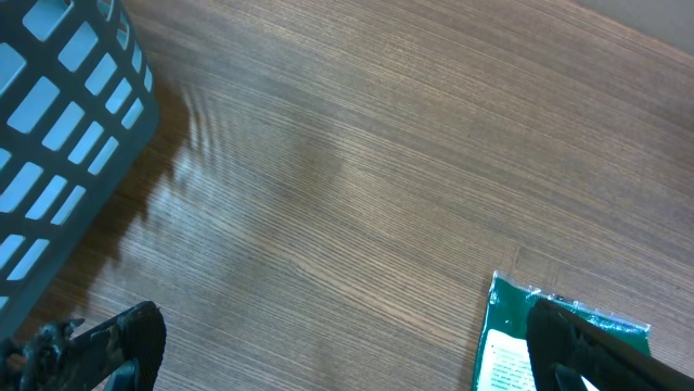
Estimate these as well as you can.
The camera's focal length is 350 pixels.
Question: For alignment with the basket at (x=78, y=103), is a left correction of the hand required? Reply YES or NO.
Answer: YES

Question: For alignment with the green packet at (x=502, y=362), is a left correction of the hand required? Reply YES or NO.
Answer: NO

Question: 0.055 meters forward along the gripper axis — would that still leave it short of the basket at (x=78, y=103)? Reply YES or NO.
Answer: YES

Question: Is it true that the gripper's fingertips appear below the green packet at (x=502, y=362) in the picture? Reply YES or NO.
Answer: NO.

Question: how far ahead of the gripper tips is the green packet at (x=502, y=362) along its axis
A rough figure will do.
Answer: 4 inches along the approach axis.

